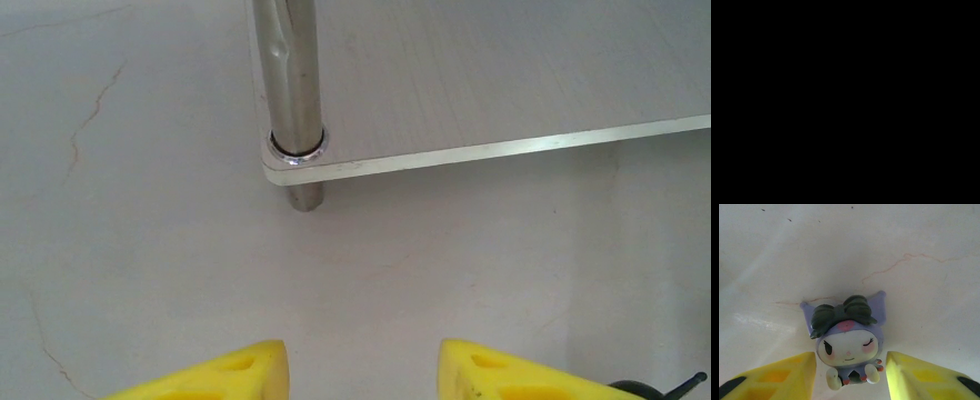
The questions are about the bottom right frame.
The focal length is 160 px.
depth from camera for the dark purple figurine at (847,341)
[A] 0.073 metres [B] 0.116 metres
A
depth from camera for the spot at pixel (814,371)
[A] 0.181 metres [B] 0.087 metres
B
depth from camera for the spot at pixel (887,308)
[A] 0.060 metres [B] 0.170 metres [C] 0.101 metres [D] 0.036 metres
C
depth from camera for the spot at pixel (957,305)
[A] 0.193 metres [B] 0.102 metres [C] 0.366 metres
B
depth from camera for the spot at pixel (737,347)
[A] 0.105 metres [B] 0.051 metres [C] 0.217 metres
A
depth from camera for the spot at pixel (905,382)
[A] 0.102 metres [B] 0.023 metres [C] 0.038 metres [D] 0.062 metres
D
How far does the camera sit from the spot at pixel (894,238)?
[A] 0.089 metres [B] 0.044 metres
A
